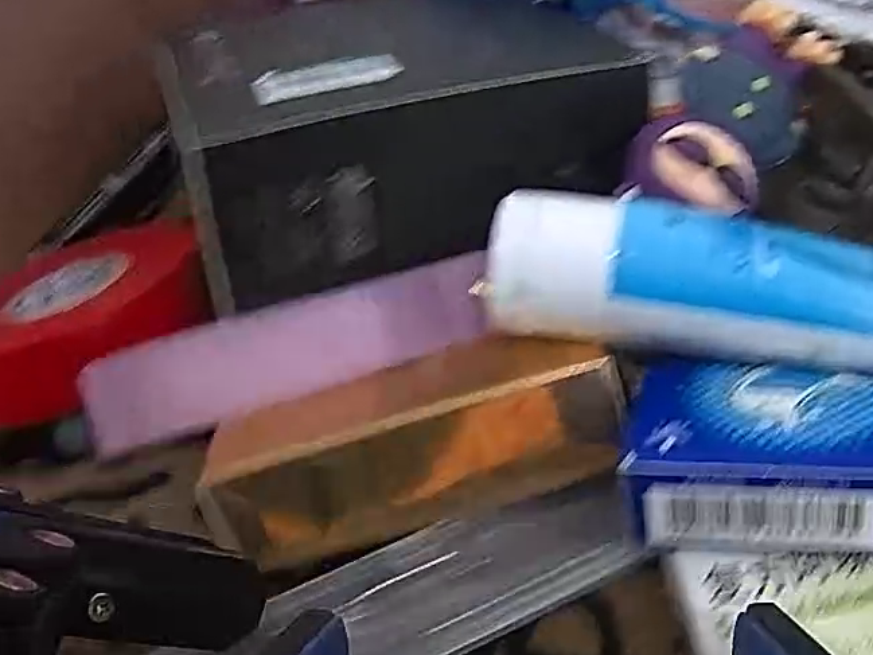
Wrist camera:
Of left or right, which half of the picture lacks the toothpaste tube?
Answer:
left
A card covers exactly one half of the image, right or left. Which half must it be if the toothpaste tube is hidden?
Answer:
right
